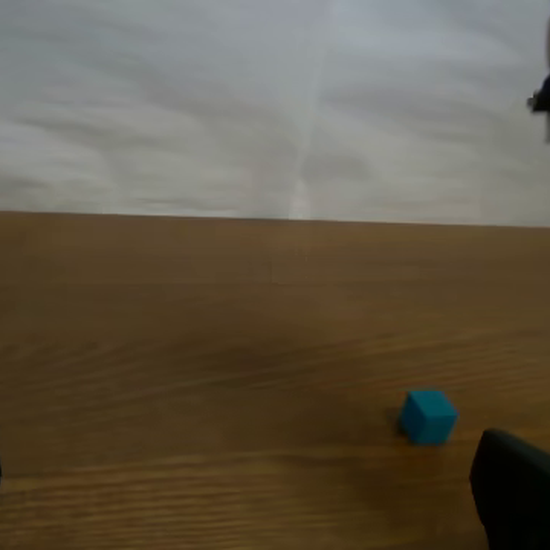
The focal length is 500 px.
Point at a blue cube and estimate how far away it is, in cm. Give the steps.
Location: (428, 417)
Endpoints: (399, 417), (456, 417)
Apparent size = 456 - 399 = 57 px
True size ≈ 3.8 cm
Distance = focal length · true size / apparent size = 500 · 3.8 / 57 = 33.3 cm
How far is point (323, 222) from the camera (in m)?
0.69
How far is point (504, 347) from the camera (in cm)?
47.2
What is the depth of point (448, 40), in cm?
60.4
